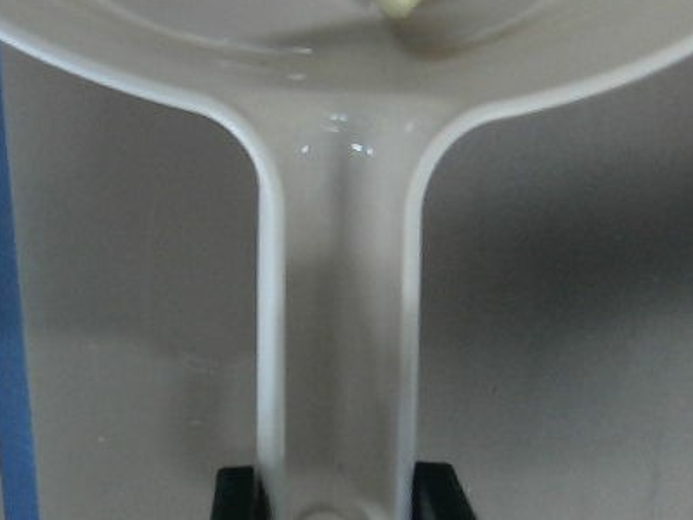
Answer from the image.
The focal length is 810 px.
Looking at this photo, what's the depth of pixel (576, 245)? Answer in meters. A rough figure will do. About 0.23 meters.
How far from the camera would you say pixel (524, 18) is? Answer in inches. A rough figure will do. 8 inches, roughly.
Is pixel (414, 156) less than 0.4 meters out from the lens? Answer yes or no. Yes
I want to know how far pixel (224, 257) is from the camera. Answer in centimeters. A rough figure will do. About 22 centimeters from the camera.
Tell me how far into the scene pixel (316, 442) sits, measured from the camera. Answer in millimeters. The camera is 168 millimeters from pixel (316, 442).
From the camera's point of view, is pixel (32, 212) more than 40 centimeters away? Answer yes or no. No
